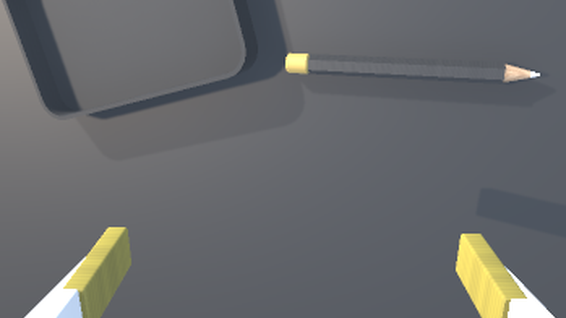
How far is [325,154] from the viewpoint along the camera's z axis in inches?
10.52

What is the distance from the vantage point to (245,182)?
28.5 cm

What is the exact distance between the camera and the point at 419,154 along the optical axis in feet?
0.831

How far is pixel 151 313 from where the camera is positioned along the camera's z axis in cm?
33.1

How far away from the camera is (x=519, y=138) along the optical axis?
0.782 ft

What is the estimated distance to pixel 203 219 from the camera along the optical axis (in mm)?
299
